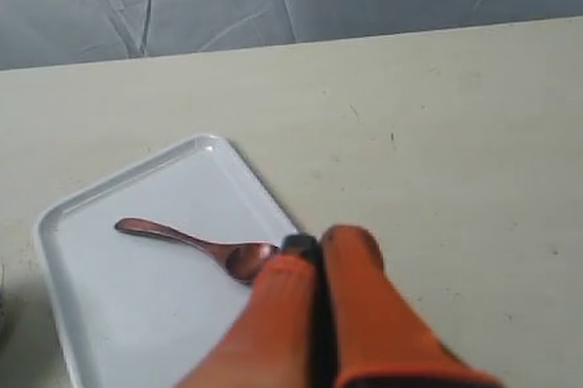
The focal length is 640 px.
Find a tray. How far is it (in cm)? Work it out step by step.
Location: (142, 305)
Opposite edges: (60, 337), (258, 182)
Size in pixels = √((258 − 60)² + (337 − 182)²) = 251 px
True size ≈ 20.0 cm
Depth = focal length × true size / size in pixels = 640 × 20.0 / 251 = 51.0 cm
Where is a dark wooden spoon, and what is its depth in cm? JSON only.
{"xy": [243, 260], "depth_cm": 51.4}
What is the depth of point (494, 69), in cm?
65.4
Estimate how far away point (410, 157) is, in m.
0.58
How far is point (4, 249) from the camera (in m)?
0.59
